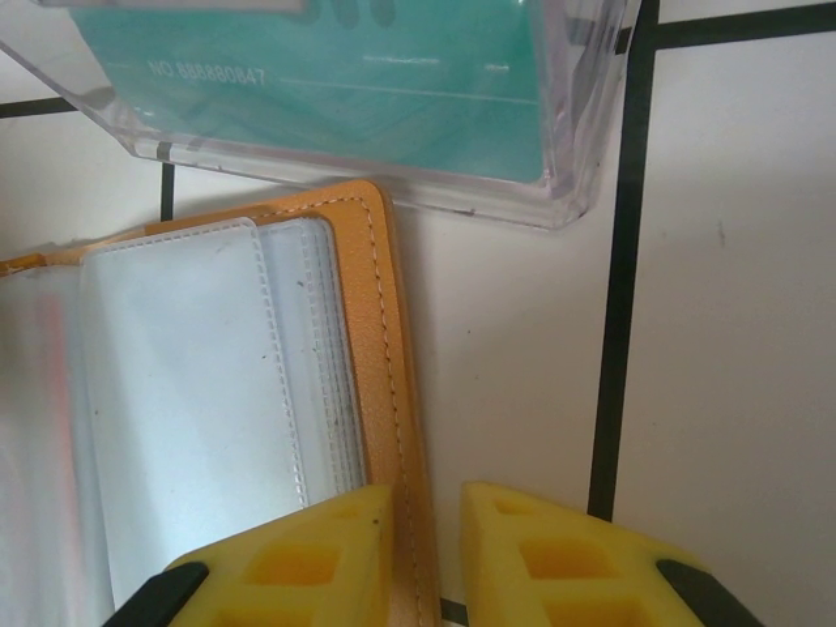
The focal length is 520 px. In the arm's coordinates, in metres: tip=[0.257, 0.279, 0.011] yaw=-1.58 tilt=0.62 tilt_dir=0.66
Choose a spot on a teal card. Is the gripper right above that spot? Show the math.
Teal card: at (327, 79)
Going straight down, the gripper lands at: (429, 509)
Offset right in the picture ≈ -0.004 m
Offset up in the picture ≈ 0.069 m
Picture right, in the arm's axes = (cos(yaw), sin(yaw)) = (cos(-1.58), sin(-1.58)) = (-0.009, -1.000)
Picture up, in the arm's axes = (-sin(yaw), cos(yaw)) = (1.000, -0.009)
Move = offset right · picture right + offset up · picture up = -0.004 · (-0.009, -1.000) + 0.069 · (1.000, -0.009) = (0.069, 0.003) m
Goal = tip + move = (0.257, 0.279) + (0.069, 0.003) = (0.326, 0.282) m
Length of the move = √(0.069² + 0.003²) = 0.069 m
Lined up (within 0.02 m)? 0.069 ≥ 0.02, so no
